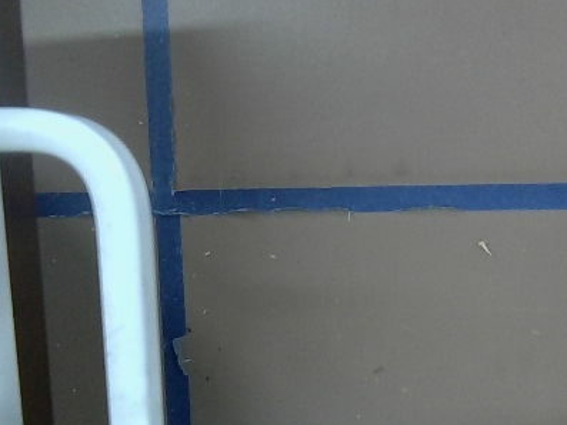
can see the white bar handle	Y
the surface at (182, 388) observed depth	267 millimeters
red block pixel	not found
